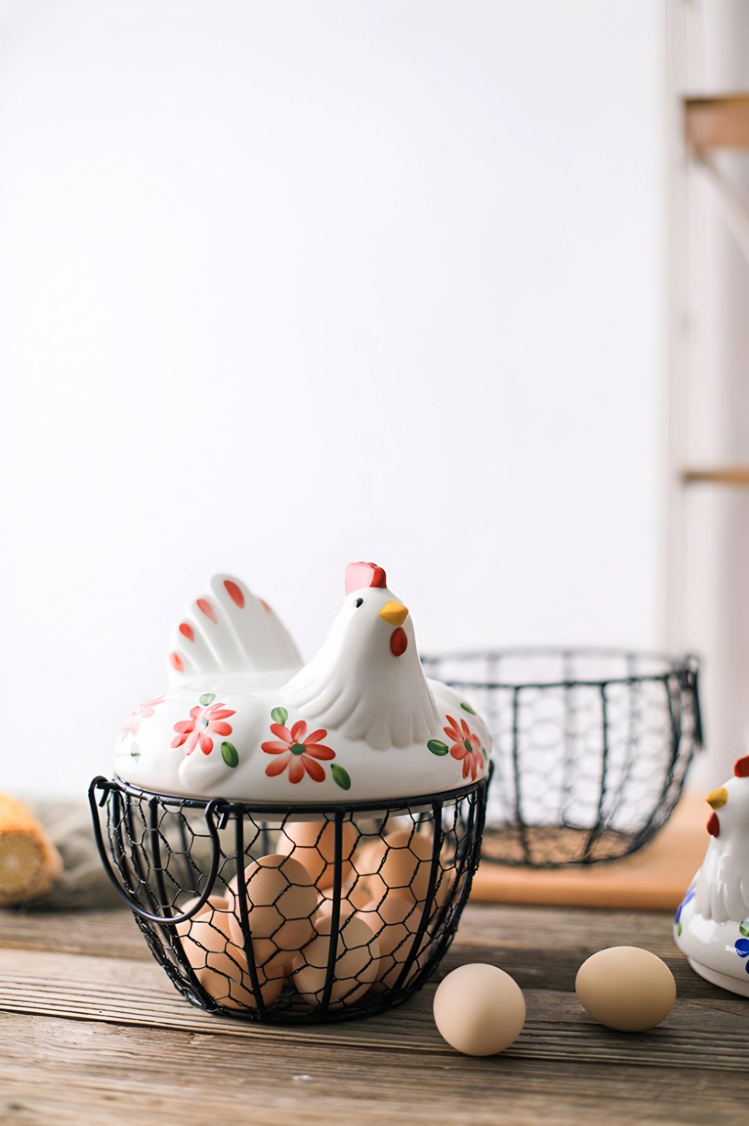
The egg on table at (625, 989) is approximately 48 millimetres in width.
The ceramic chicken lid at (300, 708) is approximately 183 millimetres in width.
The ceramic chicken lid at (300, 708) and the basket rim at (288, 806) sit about 54 millimetres from each other.
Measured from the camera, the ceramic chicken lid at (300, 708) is 861 millimetres away.
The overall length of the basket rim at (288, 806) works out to 213 millimetres.
